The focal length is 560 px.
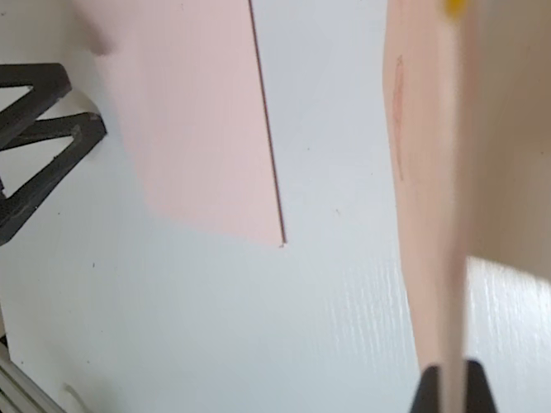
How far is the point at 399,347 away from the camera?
0.701 feet

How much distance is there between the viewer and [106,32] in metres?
0.324

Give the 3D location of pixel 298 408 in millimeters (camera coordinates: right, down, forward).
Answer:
(14, 81, 276)

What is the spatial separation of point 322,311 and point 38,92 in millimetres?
201

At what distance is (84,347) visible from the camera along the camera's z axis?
47.9 cm

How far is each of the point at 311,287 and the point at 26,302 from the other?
1.375ft

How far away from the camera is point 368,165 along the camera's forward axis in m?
0.198

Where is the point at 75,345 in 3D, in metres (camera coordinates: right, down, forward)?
(-0.135, 0.088, 0.497)

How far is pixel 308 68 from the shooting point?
0.209 metres

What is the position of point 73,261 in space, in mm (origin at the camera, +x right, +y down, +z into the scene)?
(-131, 29, 461)

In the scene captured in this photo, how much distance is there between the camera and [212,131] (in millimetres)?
271

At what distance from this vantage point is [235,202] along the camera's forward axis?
0.271 meters

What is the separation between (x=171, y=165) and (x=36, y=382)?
399 mm

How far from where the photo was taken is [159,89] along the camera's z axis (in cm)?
29.8

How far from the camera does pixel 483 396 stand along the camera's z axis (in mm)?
86
